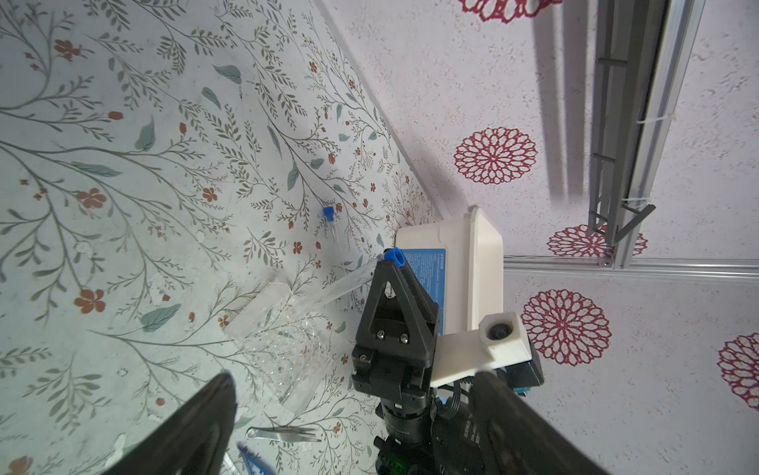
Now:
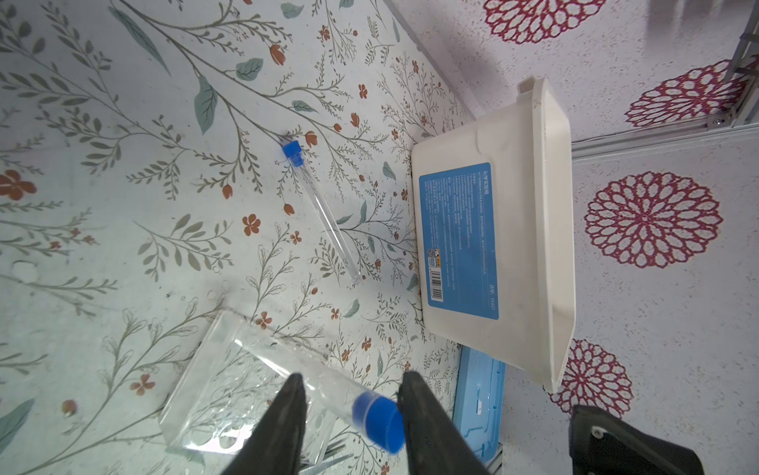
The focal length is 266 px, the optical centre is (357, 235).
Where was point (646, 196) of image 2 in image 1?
[563, 307]
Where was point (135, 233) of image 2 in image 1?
[246, 233]
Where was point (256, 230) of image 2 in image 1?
[299, 252]
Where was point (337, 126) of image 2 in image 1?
[354, 204]
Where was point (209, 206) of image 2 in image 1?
[280, 230]
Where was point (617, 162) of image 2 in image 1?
[544, 278]
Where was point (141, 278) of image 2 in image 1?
[241, 258]
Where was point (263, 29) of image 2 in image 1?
[328, 144]
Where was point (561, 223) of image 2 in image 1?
[495, 306]
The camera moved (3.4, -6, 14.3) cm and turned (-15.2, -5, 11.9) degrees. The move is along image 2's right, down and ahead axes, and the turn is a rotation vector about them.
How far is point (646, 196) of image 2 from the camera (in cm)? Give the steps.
In image 1: (563, 307)
Lens distortion: small
Corrected for the turn = (563, 307) rotated by (15.2, 5, -11.9) degrees = (603, 189)
Disparity in x = 603 - 646 = -43 px
Pixels from centre = 603 - 357 = 246 px
Depth = (focal length * move right - pixels from centre * move ahead) / disparity = (266 * 3.4 - 246 * 14.3) / (-43) = (904.4 - 3517.8) / (-43) = -2613.4 / (-43) = 60.8 cm
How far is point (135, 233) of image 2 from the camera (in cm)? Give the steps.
In image 1: (246, 233)
Lens distortion: small
Corrected for the turn = (246, 233) rotated by (15.2, 5, -11.9) degrees = (264, 183)
Disparity in x = 264 - 135 = 129 px
Pixels from centre = 264 - 357 = -93 px
Depth = (focal length * move right - pixels from centre * move ahead) / disparity = (266 * 3.4 - (-93) * 14.3) / 129 = (904.4 - (-1329.9)) / 129 = 2234.3 / 129 = 17.3 cm
